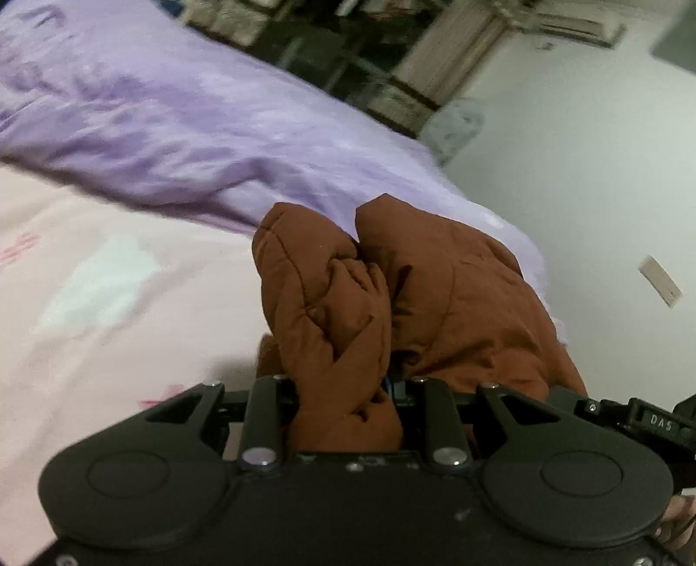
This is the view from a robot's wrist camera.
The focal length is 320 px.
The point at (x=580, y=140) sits 1.38 meters from the camera.
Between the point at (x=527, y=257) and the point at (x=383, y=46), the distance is 2.50 meters.
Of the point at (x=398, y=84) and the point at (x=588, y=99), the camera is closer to the point at (x=588, y=99).
